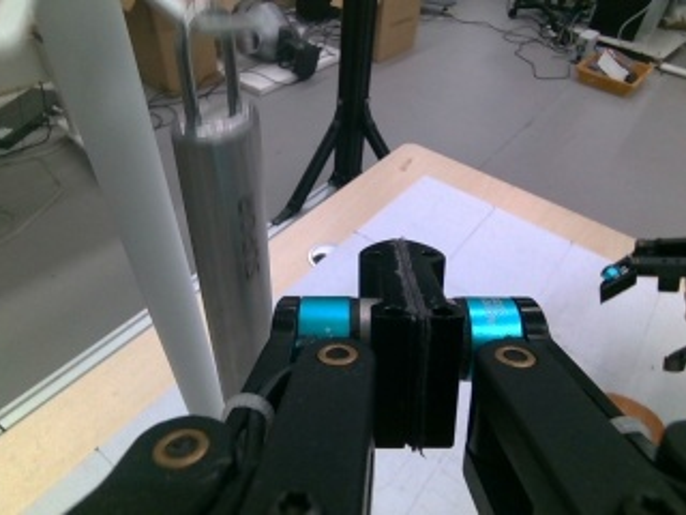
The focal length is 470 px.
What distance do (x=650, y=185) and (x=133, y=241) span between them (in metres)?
2.275

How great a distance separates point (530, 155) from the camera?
2048mm

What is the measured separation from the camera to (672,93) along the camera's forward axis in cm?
263.3

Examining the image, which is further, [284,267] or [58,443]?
[284,267]

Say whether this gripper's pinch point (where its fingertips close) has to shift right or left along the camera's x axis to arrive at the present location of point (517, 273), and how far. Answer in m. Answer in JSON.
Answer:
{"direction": "right", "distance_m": 0.223}

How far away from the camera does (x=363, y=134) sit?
5.238 feet

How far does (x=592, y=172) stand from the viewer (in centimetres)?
198.4

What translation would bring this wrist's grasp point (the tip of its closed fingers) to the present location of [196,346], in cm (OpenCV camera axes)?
(-7.7, 3.3, 9.1)

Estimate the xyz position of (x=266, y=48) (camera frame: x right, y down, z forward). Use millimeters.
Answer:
(-388, -1069, 2366)

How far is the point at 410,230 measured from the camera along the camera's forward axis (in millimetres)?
670

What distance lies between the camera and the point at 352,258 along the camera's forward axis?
0.623 metres

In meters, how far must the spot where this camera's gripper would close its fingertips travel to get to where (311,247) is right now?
0.546

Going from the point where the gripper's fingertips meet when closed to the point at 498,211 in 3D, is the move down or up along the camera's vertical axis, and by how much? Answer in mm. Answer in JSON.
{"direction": "up", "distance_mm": 78}

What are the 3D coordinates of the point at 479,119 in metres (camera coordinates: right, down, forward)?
(0.670, -0.681, 2.266)

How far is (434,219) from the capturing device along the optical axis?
27.25 inches

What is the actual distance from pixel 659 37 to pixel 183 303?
4041mm

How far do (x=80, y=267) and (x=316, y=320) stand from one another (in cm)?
155.1

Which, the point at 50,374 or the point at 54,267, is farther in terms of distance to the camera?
the point at 54,267

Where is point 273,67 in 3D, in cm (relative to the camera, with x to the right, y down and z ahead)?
(-36.0, -98.3, 239.8)

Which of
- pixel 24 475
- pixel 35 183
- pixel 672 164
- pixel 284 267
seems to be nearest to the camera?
pixel 24 475

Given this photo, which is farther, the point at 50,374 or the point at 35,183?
the point at 35,183

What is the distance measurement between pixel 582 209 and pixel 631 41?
1.978m

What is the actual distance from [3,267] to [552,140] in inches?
87.44

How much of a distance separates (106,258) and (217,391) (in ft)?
4.556

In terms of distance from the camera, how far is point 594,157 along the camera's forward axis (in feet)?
6.789

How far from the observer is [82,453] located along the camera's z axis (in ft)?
1.420

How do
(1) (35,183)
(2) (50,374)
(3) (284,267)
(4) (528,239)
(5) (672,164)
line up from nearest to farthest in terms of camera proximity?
1. (3) (284,267)
2. (4) (528,239)
3. (2) (50,374)
4. (1) (35,183)
5. (5) (672,164)
